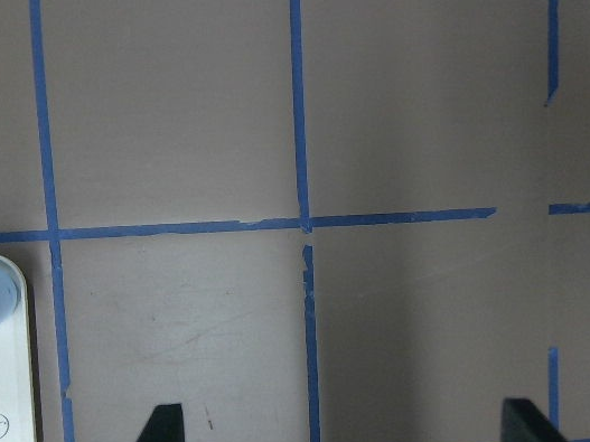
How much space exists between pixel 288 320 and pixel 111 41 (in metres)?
0.31

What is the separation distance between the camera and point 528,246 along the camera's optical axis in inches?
19.95

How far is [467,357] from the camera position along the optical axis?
1.681ft

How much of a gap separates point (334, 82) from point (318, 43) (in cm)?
3.9

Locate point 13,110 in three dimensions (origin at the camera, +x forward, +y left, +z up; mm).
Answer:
(490, 263, 104)

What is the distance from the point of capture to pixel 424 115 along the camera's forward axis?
0.50 metres

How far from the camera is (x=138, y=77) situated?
49.0 cm

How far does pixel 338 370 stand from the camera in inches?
20.12

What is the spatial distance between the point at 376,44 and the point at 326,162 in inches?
4.77

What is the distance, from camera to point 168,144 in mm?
495

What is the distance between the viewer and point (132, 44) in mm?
488

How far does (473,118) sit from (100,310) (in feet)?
1.33

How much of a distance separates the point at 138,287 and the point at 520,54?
42.9 cm

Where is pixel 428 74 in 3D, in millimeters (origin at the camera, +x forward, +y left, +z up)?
(495, -127, 140)

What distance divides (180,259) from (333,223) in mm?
151

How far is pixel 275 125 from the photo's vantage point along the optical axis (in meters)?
0.49

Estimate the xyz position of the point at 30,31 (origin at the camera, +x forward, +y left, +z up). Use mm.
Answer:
(485, 245, 176)

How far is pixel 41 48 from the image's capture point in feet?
1.60
